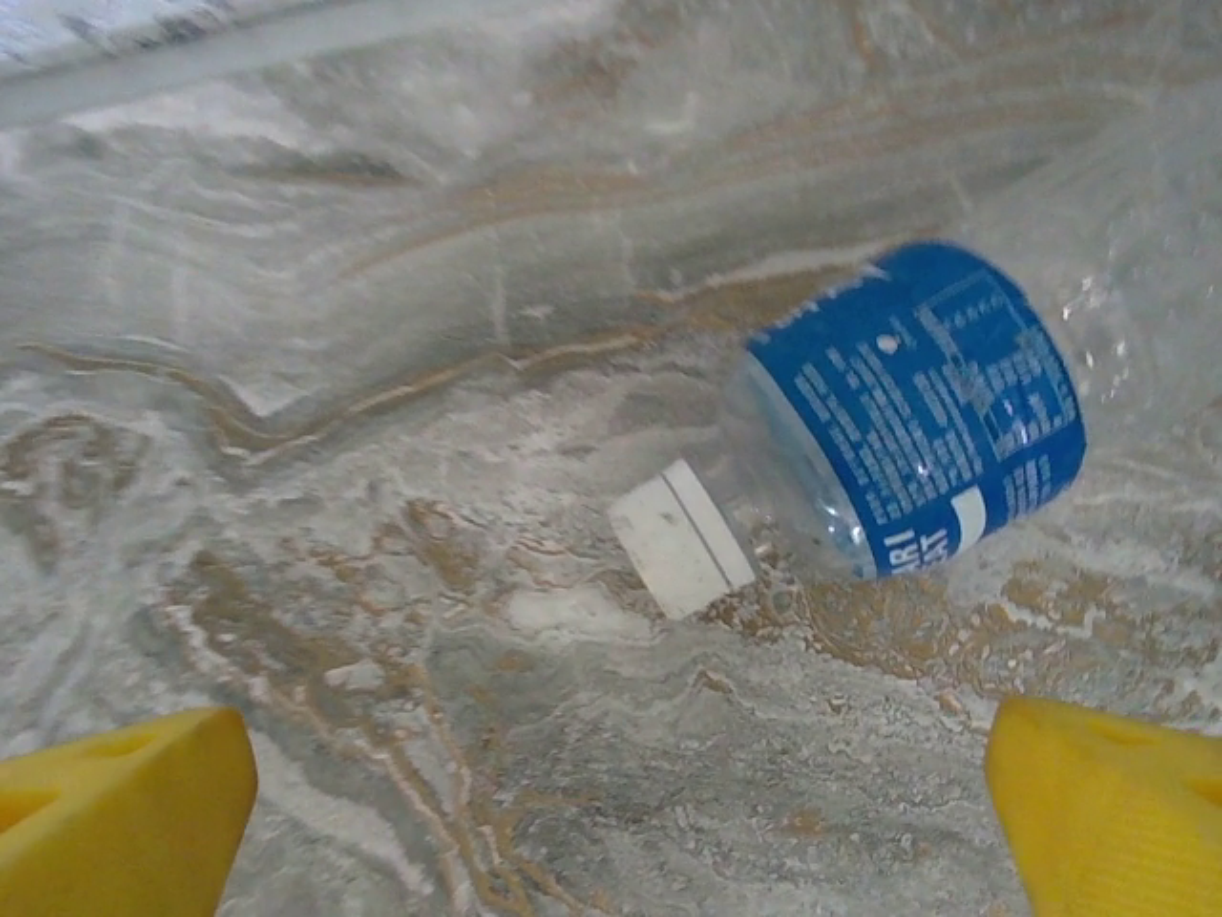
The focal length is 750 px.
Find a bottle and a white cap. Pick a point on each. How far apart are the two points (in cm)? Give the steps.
Bottle: pixel (940, 392), depth ≈ 13.5 cm
White cap: pixel (669, 524), depth ≈ 15.3 cm
Gap across the image ≈ 5.4 cm
Depth gap = 15.3 - 13.5 = 1.8 cm
Distance = sqrt(gap across the image^2 + depth gap^2) = sqrt(5.4^2 + 1.8^2) = 5.7 cm
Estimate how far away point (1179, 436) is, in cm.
18.7
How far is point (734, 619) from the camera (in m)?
0.193
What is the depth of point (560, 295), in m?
0.219
